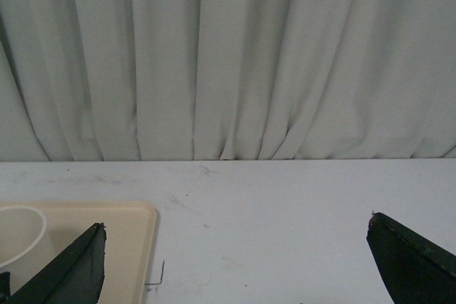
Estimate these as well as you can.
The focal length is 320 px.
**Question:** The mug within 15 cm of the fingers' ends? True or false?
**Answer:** false

